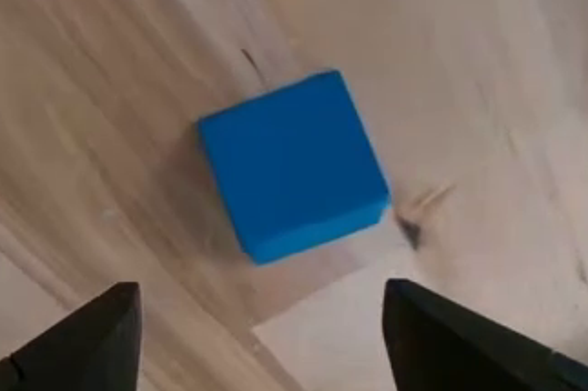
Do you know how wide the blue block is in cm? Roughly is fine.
3 centimeters
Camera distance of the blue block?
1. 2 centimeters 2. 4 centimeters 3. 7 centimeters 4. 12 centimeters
4.
